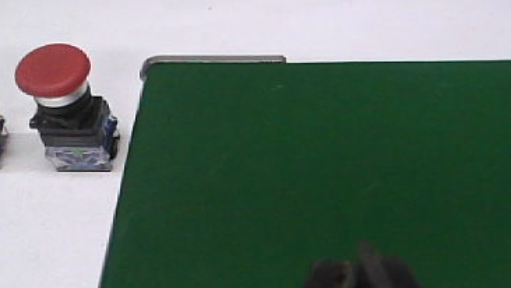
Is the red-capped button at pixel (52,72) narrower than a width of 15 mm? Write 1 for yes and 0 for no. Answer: 0
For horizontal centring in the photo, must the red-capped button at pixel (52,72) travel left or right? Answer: right
